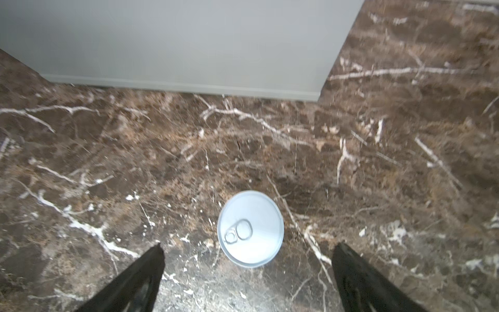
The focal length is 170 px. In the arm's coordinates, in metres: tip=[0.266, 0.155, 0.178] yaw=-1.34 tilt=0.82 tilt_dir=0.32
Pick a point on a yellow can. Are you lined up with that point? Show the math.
Yellow can: at (250, 229)
Where the gripper would land if it went straight down: (256, 236)
Gap right in the picture: about -0.007 m
Gap up in the picture: about 0.007 m
Picture right, in the arm's axes = (cos(yaw), sin(yaw)) = (cos(-1.34), sin(-1.34)) = (0.229, -0.973)
Picture up, in the arm's axes = (-sin(yaw), cos(yaw)) = (0.973, 0.229)
Move = gap right * picture right + gap up * picture up = -0.007 * (0.229, -0.973) + 0.007 * (0.973, 0.229) = (0.005, 0.008) m
Target = tip + move = (0.266, 0.155) + (0.005, 0.008) = (0.271, 0.163) m
Distance to move = sqrt(0.005^2 + 0.008^2) = 0.009 m
Lined up (within 0.02 m)? 0.009 < 0.02, so yes
